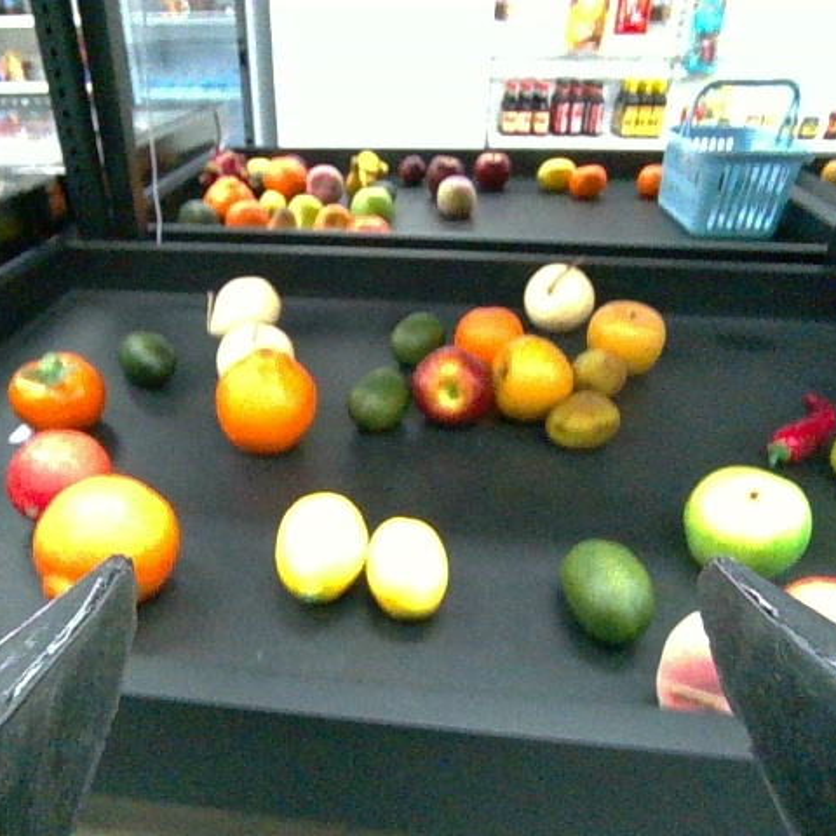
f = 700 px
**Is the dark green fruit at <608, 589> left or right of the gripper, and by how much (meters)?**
0.159 m to the right.

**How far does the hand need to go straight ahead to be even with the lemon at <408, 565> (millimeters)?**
About 290 mm.

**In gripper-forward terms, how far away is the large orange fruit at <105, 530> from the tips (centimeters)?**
About 28.6 cm.

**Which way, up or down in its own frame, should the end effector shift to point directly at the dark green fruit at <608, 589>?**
Down.

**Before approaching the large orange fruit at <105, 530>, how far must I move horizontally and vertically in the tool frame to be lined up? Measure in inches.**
6.9 in to the left, 8.7 in down.

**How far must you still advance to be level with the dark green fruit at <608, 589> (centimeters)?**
About 26.8 cm.

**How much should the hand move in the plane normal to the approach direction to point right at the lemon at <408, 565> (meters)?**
0.027 m to the right, 0.252 m down.

